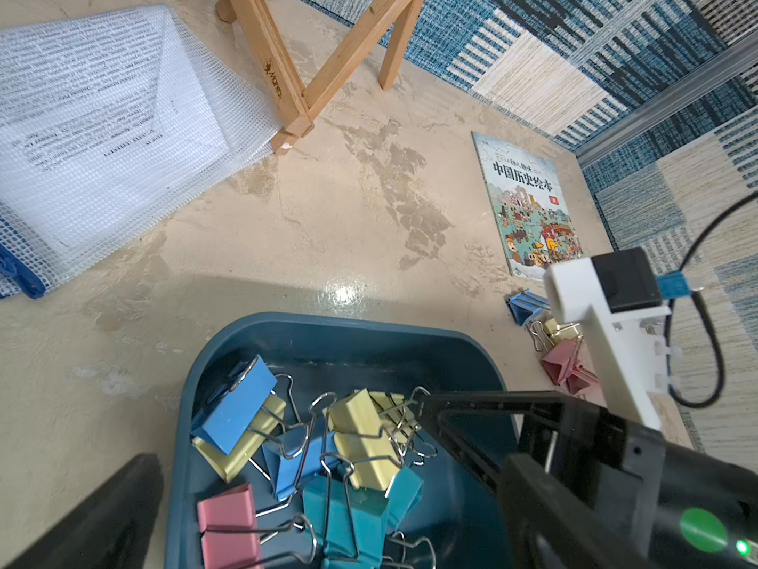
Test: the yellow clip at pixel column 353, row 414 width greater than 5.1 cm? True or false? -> false
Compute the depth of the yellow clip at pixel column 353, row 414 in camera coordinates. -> 232 mm
